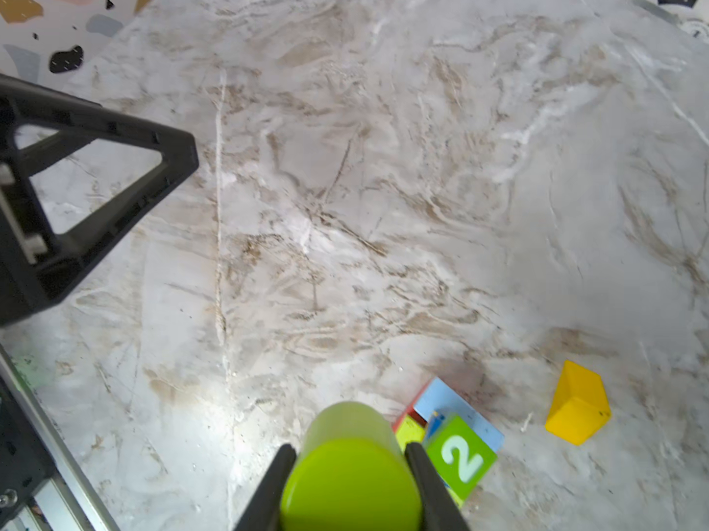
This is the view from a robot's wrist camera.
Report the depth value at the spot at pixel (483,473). 0.187 m
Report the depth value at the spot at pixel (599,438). 0.268 m
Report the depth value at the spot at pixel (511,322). 0.295 m
